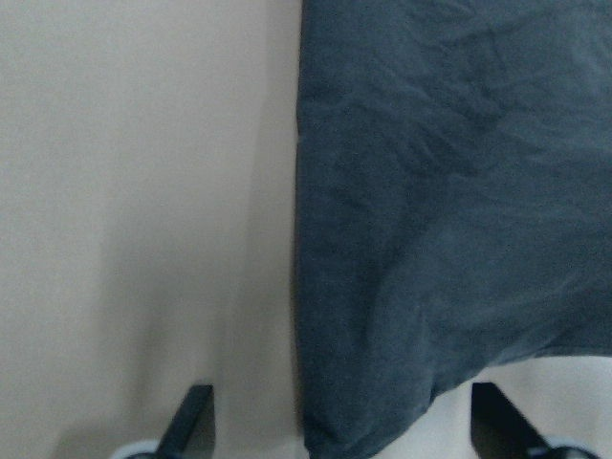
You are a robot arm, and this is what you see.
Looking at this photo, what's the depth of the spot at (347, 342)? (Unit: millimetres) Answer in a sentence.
Looking through the camera, the spot at (347, 342) is about 185 millimetres away.

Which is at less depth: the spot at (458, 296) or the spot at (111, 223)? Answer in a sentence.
Between the spot at (458, 296) and the spot at (111, 223), the one more in the foreground is the spot at (111, 223).

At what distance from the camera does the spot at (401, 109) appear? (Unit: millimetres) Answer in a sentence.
From where the picture was taken, the spot at (401, 109) is about 210 millimetres away.

